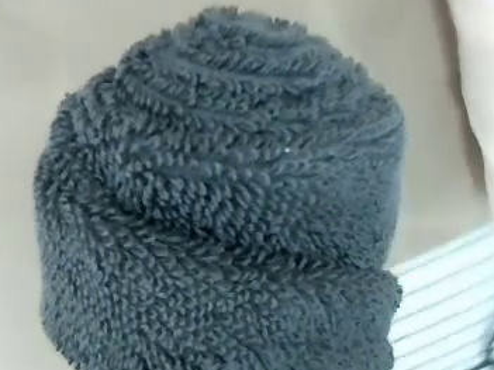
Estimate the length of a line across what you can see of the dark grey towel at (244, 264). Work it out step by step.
True size: about 5.7 cm
Endpoints: (43, 259), (382, 268)
Size in the image = sqrt((382 - 43)^2 + (268 - 259)^2) = 339 px
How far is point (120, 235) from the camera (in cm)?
7.3
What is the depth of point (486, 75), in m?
0.18
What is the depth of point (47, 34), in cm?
20.4
